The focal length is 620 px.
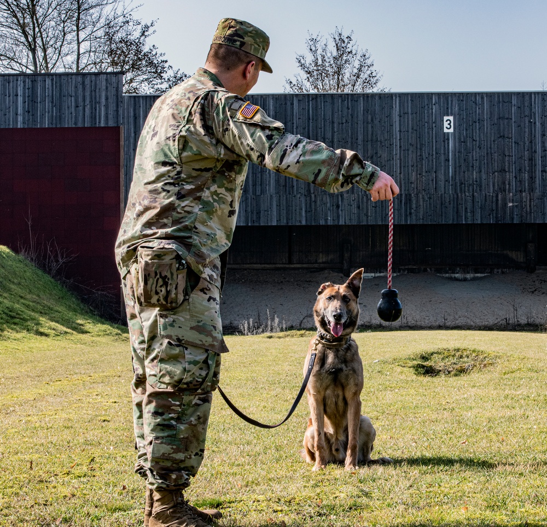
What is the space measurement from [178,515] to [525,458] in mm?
3161

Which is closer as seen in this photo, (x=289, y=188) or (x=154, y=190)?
(x=154, y=190)

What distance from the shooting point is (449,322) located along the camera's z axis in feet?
71.5

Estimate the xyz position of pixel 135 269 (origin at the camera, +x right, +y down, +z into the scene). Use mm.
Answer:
(-689, 30, 3094)

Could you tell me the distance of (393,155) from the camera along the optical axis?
23656 mm

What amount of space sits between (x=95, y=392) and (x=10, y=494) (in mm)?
5079

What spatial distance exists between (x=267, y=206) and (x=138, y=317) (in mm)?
20744

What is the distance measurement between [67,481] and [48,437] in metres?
1.73

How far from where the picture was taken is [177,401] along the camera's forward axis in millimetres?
2967

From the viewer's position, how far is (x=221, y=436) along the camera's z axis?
600cm

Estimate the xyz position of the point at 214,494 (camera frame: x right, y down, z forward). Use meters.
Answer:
(-0.38, 1.48, 3.99)

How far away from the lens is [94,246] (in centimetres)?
2317

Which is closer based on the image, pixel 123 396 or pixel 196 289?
pixel 196 289

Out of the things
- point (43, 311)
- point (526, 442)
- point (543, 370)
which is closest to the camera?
point (526, 442)

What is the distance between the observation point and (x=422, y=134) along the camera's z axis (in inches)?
928

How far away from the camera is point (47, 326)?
1756cm

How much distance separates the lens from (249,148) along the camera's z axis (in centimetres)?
288

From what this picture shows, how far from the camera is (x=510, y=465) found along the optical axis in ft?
15.4

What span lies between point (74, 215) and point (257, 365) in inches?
553

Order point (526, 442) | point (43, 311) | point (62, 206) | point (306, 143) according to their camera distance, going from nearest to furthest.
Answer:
point (306, 143)
point (526, 442)
point (43, 311)
point (62, 206)

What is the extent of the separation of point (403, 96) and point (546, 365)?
15413 mm

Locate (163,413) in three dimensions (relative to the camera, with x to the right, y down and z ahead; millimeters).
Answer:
(-526, 718, 2963)

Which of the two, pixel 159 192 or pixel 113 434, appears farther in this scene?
pixel 113 434
